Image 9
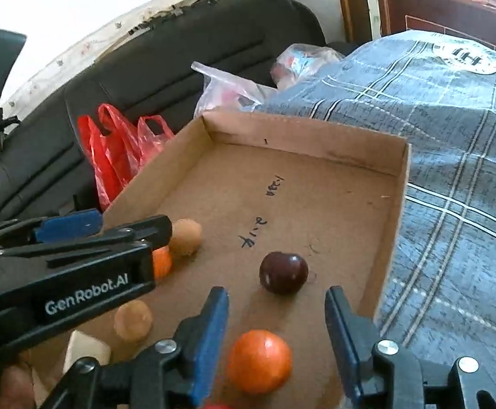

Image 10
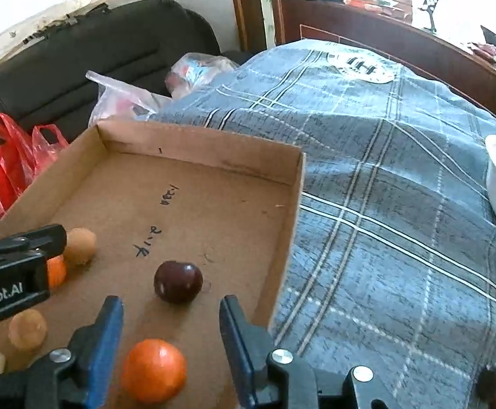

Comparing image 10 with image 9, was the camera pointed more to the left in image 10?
no
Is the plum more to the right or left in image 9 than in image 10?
right
